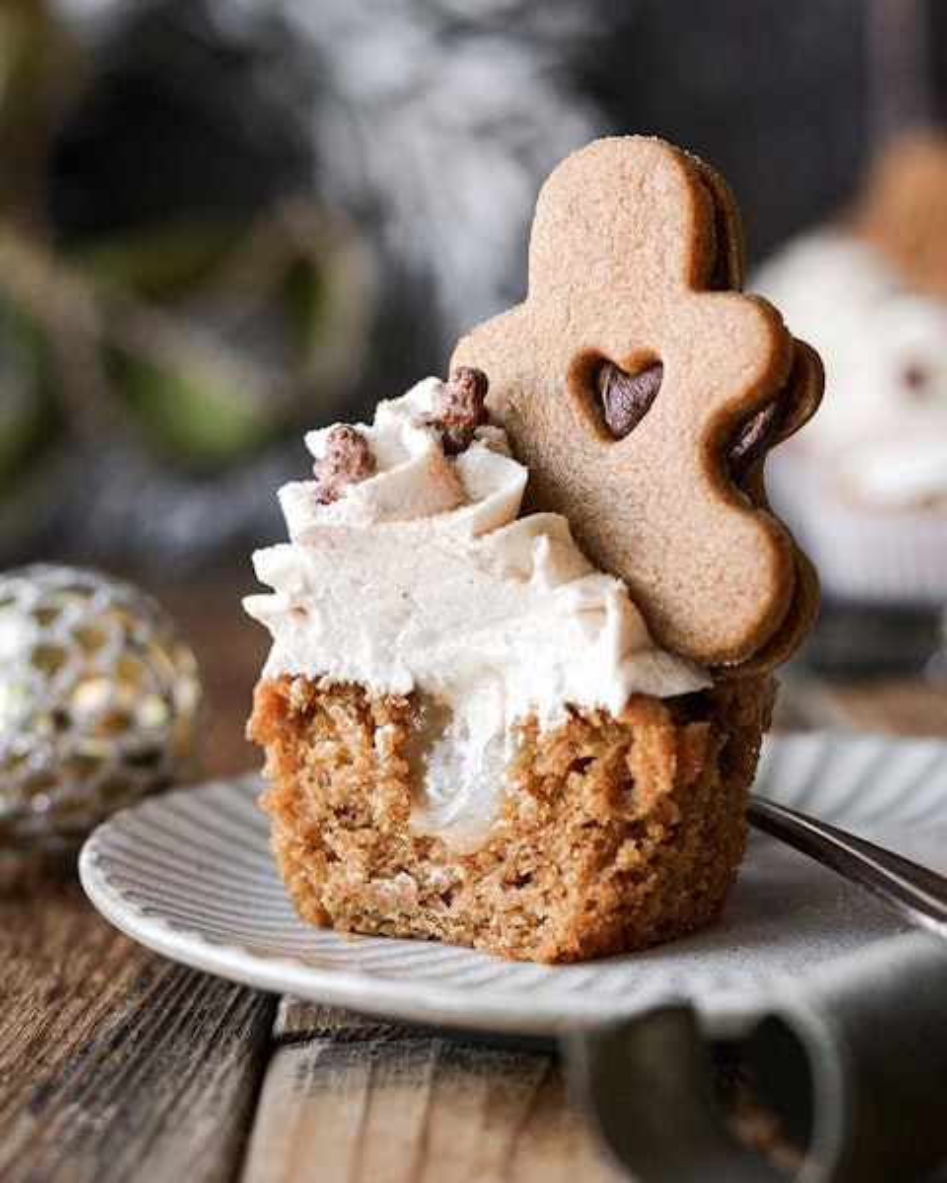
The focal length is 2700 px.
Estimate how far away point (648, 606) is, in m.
0.34
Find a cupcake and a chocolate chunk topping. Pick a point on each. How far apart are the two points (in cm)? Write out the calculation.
Cupcake: pixel (529, 600), depth ≈ 33.6 cm
Chocolate chunk topping: pixel (460, 409), depth ≈ 34.4 cm
Difference across the image ≈ 2.6 cm
Depth difference = 34.4 − 33.6 = 0.8 cm
Total distance = √(difference across the image² + depth difference²) = √(2.6² + 0.8²) = 2.7 cm
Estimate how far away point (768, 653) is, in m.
0.33
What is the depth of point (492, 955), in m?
0.34
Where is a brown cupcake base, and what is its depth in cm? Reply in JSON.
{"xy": [549, 840], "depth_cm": 34.1}
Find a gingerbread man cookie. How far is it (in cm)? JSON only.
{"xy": [657, 397], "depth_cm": 33.4}
